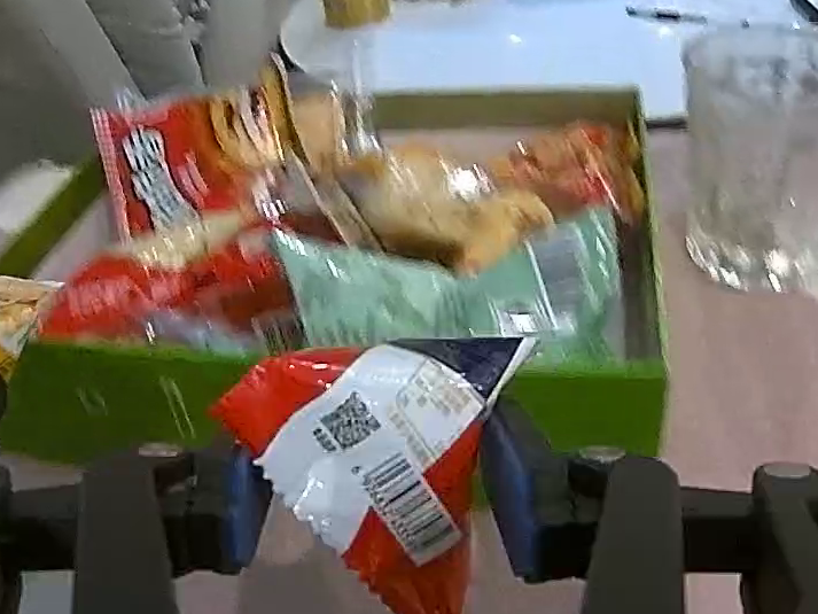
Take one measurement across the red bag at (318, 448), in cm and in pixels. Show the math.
Physical size ≈ 3.5 cm
Edges: (225, 425), (470, 488)
Size in the image = sqrt((470 - 225)^2 + (488 - 425)^2) = 253 px
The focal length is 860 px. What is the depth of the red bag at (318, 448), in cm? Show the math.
Distance from the camera = focal length * physical size / size in the image = 860 * 3.5 / 253 = 11.9 cm
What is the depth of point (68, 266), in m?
0.402
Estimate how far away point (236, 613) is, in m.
0.264
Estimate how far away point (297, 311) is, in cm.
30.9
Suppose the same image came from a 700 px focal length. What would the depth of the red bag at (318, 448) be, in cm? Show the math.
Distance from the camera = focal length * physical size / size in the image = 700 * 3.5 / 253 = 9.7 cm
